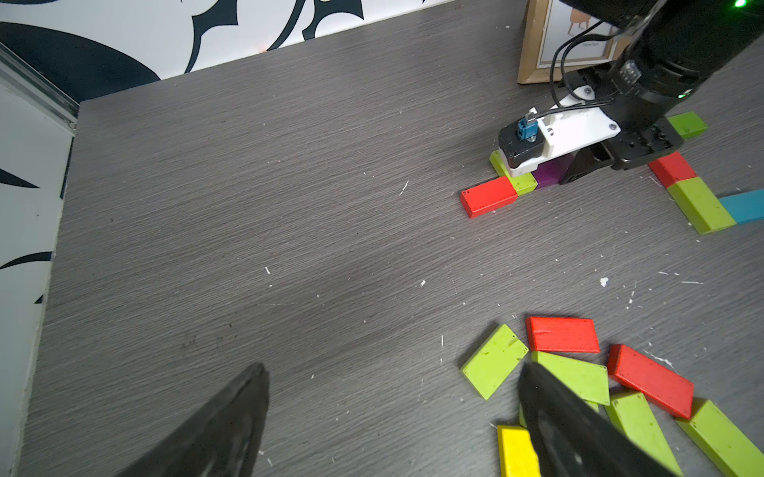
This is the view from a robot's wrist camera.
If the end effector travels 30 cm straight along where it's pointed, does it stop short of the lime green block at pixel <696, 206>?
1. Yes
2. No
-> 2
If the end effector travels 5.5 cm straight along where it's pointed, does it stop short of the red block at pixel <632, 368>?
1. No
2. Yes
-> 2
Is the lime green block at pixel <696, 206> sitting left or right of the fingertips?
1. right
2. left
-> 1
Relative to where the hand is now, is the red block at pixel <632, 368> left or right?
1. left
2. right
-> 2
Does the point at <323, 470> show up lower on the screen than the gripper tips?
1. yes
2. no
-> 1
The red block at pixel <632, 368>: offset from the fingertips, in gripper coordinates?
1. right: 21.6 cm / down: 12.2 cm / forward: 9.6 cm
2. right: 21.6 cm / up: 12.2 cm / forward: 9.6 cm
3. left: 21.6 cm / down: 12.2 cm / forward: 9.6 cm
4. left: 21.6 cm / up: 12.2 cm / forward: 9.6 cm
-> 1
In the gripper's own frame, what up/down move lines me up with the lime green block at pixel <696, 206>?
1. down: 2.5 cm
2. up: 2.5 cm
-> 1
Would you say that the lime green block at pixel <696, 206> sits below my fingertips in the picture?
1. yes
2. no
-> 2
